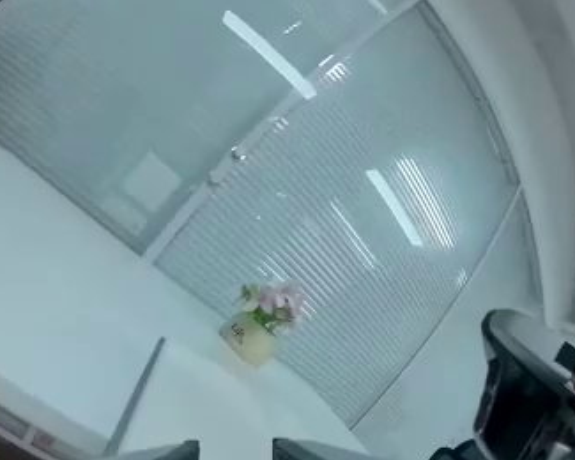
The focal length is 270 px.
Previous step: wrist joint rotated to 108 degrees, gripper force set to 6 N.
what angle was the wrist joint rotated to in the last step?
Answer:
The wrist joint was rotated to 108 degrees.
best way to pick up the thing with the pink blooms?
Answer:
grip the pot body gently, keep it upright
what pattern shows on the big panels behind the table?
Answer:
thin parallel stripes
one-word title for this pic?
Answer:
Flowerpot
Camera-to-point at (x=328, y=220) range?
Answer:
887mm
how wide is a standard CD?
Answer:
12 cm across
